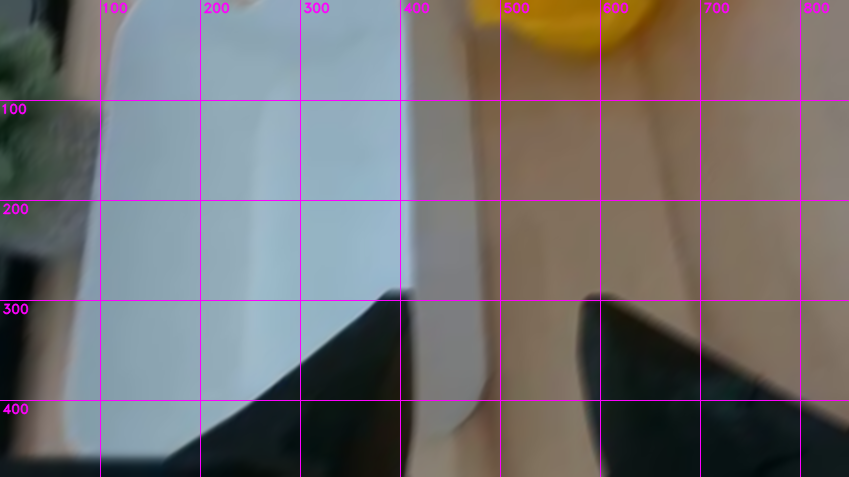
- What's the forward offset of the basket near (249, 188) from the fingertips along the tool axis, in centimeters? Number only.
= 22.4
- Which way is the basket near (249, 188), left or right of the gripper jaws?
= left
